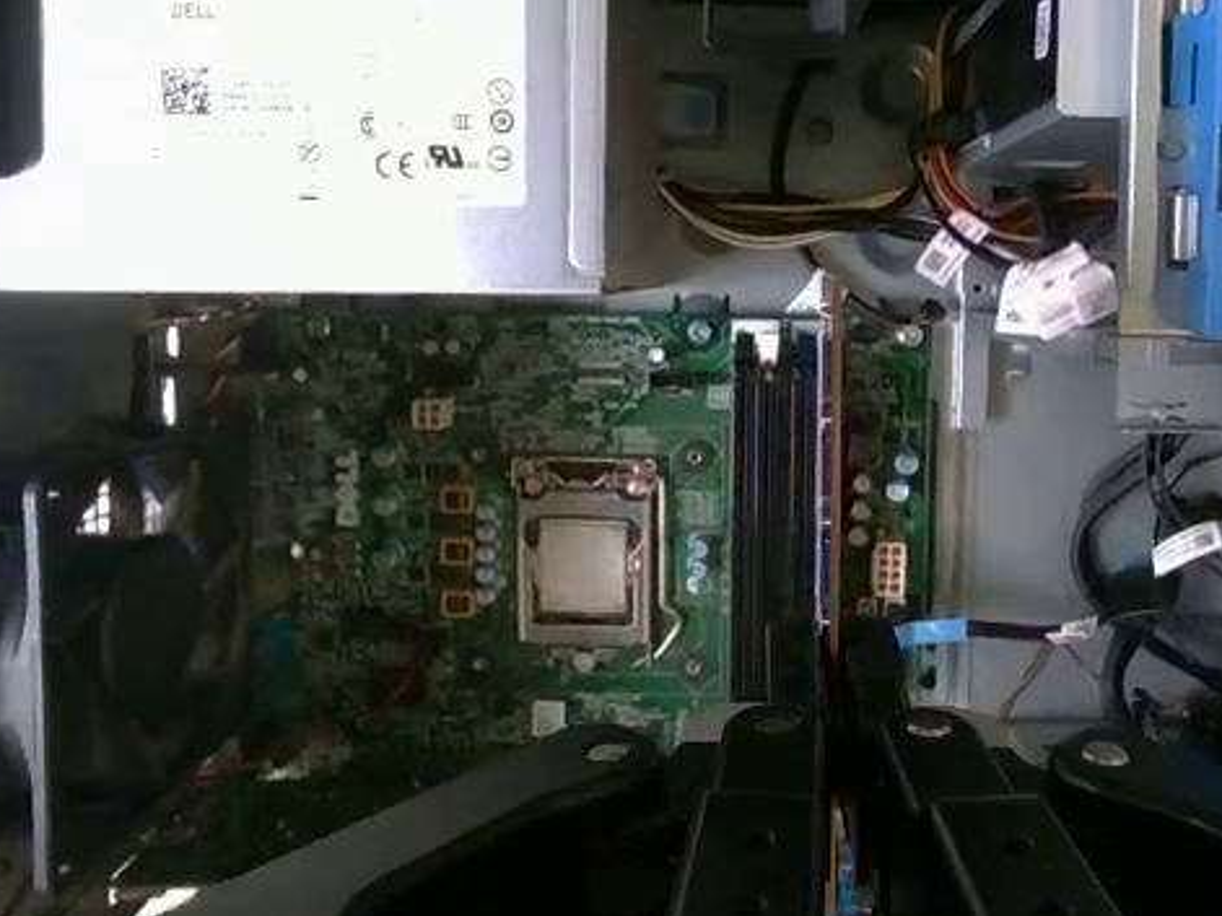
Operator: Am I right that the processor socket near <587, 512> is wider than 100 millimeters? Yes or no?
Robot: No
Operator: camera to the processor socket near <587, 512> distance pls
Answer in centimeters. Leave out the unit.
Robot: 35.4
